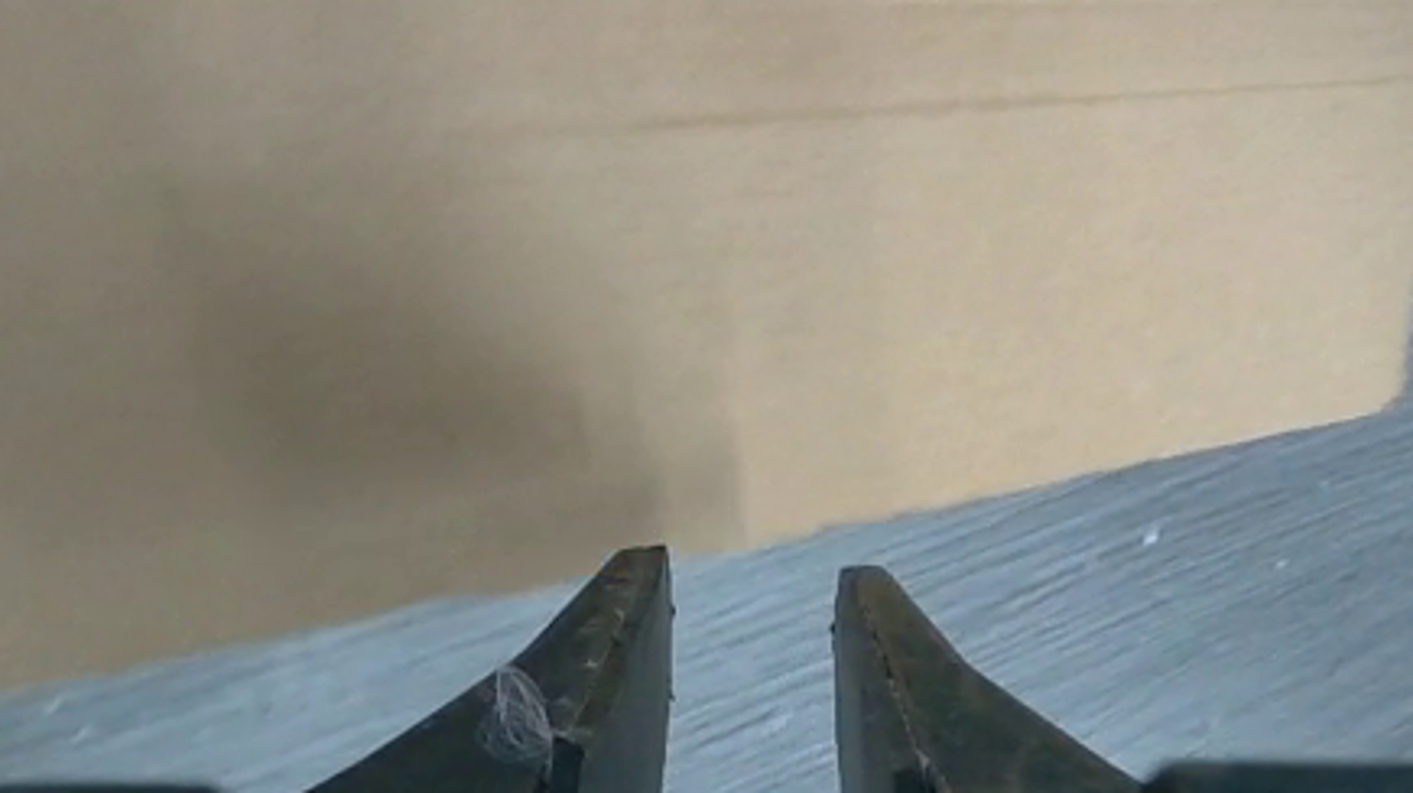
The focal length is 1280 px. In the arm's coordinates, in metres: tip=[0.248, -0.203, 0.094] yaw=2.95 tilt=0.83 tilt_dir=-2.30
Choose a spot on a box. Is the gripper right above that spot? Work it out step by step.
Box: at (566, 66)
Where the gripper would land: (673, 532)
Error right in the image ≈ -0.014 m
Error up in the image ≈ 0.057 m
Image right, in the arm's axes = (cos(yaw), sin(yaw)) = (cos(2.95), sin(2.95)) = (-0.982, 0.190)
Image up, in the arm's axes = (-sin(yaw), cos(yaw)) = (-0.190, -0.982)
Move = error right * image right + error up * image up = -0.014 * (-0.982, 0.190) + 0.057 * (-0.190, -0.982) = (0.003, -0.059) m
New position = tip + move = (0.248, -0.203) + (0.003, -0.059) = (0.251, -0.262) m
Length of the move = sqrt(0.003^2 + (-0.059)^2) = 0.059 m
Lined up (within 0.02 m)? 0.059 >= 0.02, so no
